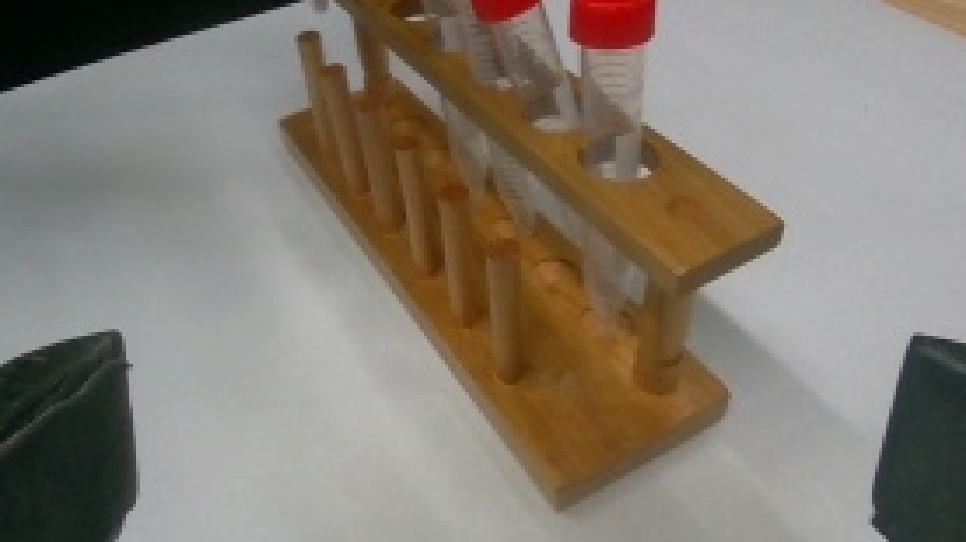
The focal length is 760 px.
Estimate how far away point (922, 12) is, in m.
0.453
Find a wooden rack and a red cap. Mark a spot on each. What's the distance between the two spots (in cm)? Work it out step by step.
Wooden rack: pixel (593, 393), depth ~ 24.8 cm
Red cap: pixel (610, 1), depth ~ 18.4 cm
Difference across the image ~ 10.2 cm
Depth difference = 24.8 - 18.4 = 6.4 cm
Total distance = sqrt(difference across the image**2 + depth difference**2) = sqrt(10.2**2 + 6.4**2) = 12.0 cm
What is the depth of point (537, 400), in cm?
24.8
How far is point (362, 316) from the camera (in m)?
0.303
